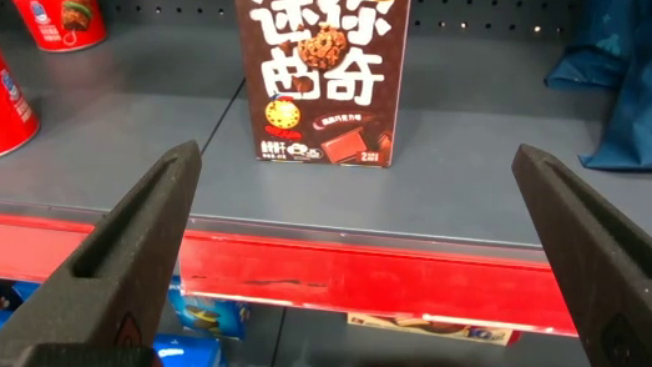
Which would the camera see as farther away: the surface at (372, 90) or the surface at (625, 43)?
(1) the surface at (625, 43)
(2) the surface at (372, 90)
1
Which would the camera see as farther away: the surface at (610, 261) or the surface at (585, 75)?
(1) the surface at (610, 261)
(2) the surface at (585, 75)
2
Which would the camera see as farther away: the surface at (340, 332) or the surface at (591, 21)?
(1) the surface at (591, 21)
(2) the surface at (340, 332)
2
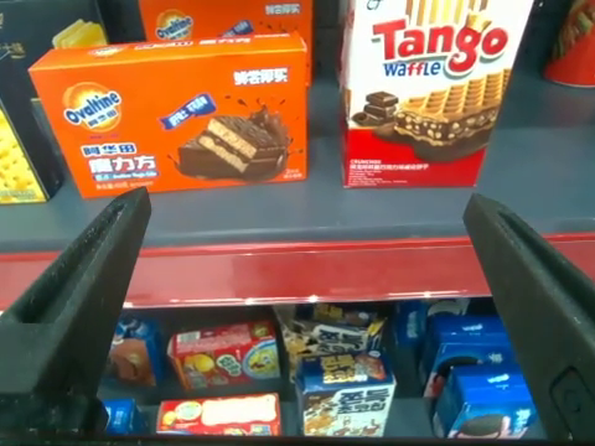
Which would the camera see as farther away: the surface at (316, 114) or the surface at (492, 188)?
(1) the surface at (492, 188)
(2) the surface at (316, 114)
2
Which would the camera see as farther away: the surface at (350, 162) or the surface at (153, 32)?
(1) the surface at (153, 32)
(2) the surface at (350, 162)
1
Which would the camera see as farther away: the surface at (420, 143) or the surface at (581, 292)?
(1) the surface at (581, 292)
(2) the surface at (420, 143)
2
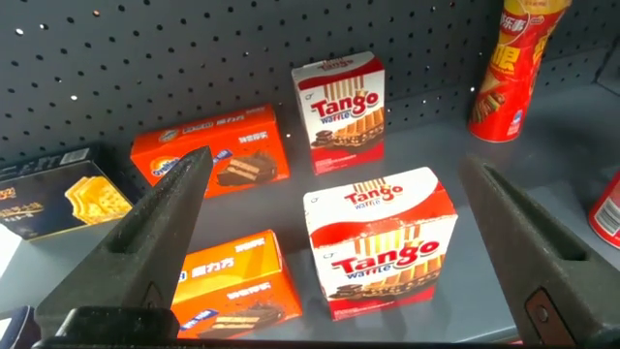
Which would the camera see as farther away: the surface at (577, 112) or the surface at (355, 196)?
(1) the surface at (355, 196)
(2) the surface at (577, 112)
2
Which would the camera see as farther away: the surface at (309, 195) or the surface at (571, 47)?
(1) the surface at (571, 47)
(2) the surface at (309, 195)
1
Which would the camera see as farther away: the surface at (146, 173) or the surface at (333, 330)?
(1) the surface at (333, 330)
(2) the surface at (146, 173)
2
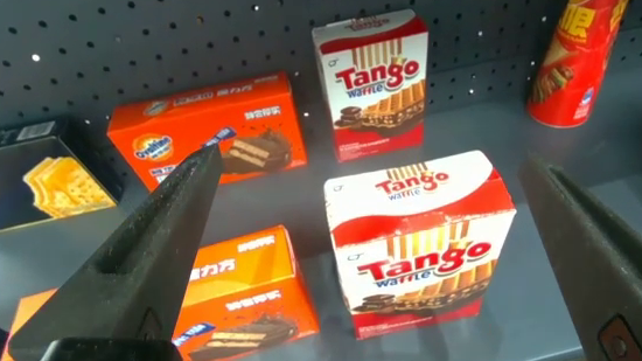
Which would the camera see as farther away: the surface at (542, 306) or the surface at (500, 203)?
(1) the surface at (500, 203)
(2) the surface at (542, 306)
2
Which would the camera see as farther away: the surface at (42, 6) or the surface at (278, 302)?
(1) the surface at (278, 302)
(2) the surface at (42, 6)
2
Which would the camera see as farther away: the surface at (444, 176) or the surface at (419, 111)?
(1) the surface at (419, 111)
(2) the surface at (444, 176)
1
